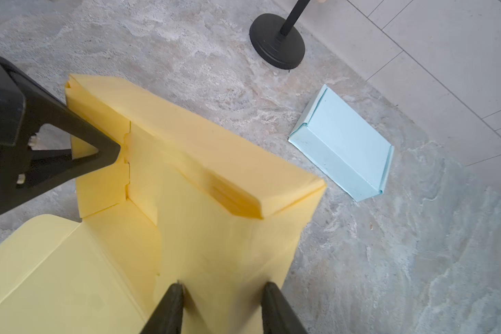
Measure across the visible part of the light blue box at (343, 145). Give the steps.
Actual size ~ 16.3 cm
Edges: (304, 110), (385, 183)
Apparent size = sqrt((385 - 304)**2 + (183 - 110)**2) = 109 px
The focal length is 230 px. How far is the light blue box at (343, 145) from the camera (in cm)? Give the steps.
Distance = focal length * actual size / apparent size = 230 * 16.3 / 109 = 34.4 cm
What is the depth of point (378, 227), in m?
0.377
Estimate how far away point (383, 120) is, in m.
0.487
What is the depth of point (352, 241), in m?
0.348
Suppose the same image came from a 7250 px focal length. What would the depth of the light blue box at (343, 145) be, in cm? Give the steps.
Distance = focal length * actual size / apparent size = 7250 * 16.3 / 109 = 1084.2 cm
